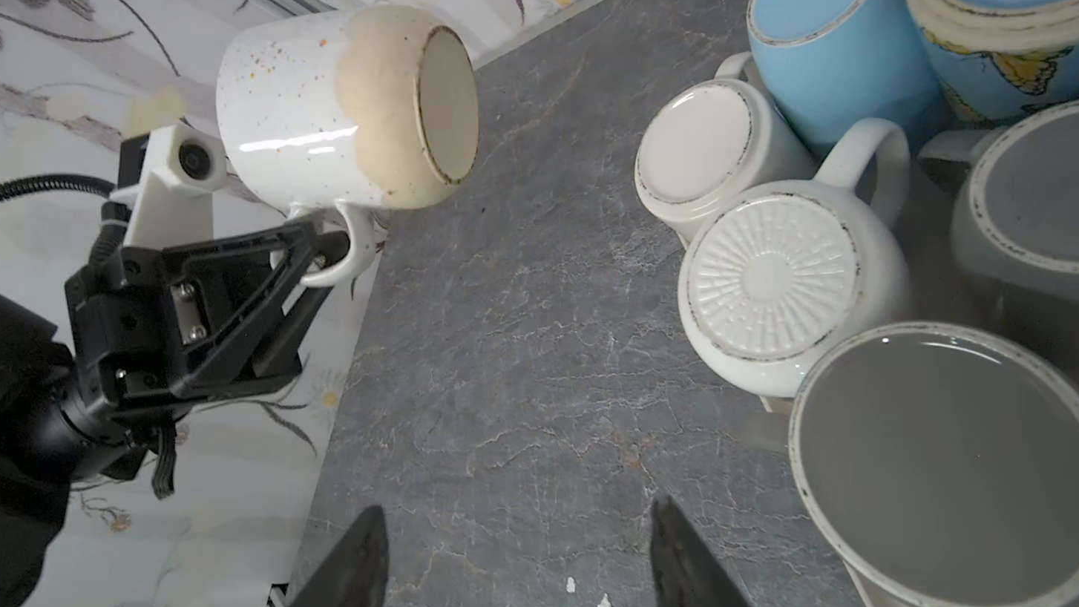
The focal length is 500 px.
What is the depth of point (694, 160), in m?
0.278
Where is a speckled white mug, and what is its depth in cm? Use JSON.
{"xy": [320, 105], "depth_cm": 20.8}
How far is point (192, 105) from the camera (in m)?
0.653
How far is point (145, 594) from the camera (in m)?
0.603
